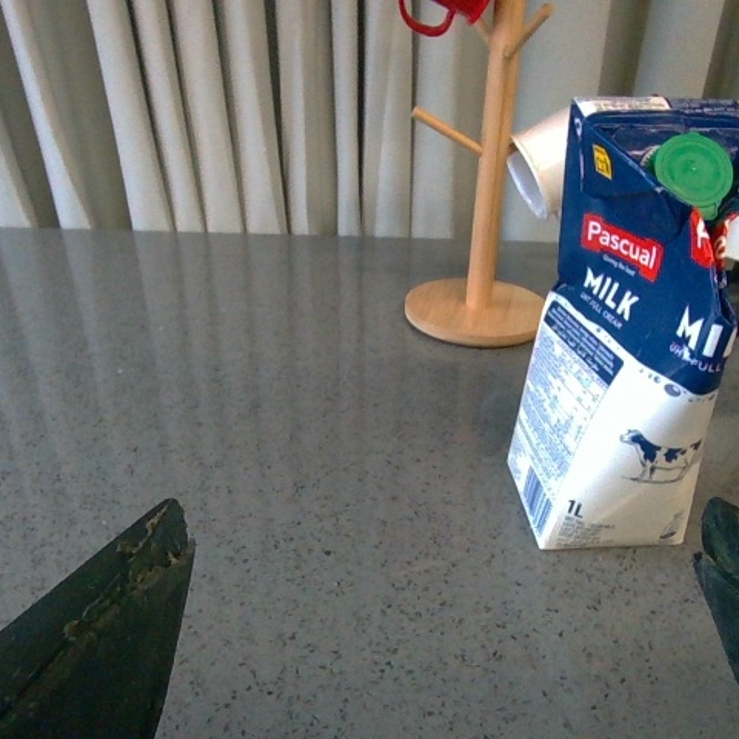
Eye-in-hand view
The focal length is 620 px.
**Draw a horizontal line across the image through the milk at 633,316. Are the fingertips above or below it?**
below

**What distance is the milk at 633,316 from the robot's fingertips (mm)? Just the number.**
185

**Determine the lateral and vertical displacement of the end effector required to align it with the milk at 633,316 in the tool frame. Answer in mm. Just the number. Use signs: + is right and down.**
96, 35

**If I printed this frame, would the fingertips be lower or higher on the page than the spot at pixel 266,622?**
higher

